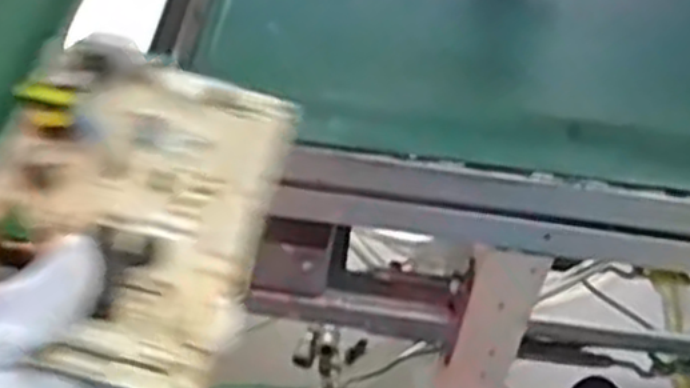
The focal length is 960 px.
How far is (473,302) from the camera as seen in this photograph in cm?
60.4

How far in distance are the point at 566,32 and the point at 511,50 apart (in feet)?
0.144

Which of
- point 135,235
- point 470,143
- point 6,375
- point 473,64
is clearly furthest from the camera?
point 473,64

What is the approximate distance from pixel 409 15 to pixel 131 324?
328 mm

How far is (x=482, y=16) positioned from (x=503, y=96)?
0.080 metres

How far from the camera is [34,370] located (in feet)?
1.050

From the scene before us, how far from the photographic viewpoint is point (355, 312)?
632mm

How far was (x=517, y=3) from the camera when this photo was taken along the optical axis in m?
0.620

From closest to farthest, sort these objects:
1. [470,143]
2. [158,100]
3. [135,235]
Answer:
[135,235], [158,100], [470,143]

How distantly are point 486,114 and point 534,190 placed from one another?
59 millimetres

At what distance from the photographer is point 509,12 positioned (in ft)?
2.016

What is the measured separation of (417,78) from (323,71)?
0.056 metres

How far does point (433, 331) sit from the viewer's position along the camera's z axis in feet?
2.062

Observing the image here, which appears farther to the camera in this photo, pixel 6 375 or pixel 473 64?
pixel 473 64

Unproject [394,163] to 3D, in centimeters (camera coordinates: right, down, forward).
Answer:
(2.6, -1.6, 50.6)

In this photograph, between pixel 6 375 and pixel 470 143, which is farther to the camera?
pixel 470 143

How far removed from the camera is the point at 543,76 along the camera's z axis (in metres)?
0.572

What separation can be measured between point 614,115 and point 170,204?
274mm

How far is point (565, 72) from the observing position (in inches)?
22.71

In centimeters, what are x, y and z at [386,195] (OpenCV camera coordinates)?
(2.3, 0.1, 52.6)

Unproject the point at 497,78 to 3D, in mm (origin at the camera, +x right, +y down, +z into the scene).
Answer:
(89, -68, 570)

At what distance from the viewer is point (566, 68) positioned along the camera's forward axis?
58.0cm

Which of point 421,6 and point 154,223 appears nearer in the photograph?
point 154,223
